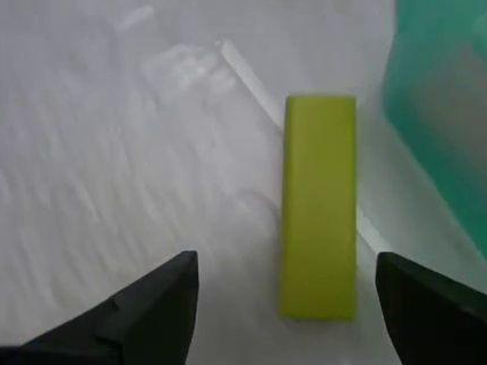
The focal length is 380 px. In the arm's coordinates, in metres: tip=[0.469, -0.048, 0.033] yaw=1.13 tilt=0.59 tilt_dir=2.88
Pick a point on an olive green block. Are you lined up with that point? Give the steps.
Olive green block: pixel (320, 203)
Going straight down, the gripper lands at: (287, 269)
Error right in the image ≈ 0.012 m
Error up in the image ≈ 0.022 m
Image right, in the arm's axes = (cos(yaw), sin(yaw)) = (cos(1.13), sin(1.13)) = (0.427, 0.904)
Image up, in the arm's axes = (-sin(yaw), cos(yaw)) = (-0.904, 0.427)
Move = error right × image right + error up × image up = 0.012 × (0.427, 0.904) + 0.022 × (-0.904, 0.427) = (-0.015, 0.020) m
Goal = tip + move = (0.469, -0.048) + (-0.015, 0.020) = (0.454, -0.028) m
Distance to move = √((-0.015)² + 0.020²) = 0.025 m
Lined up (within 0.02 m)? 0.025 ≥ 0.02, so no
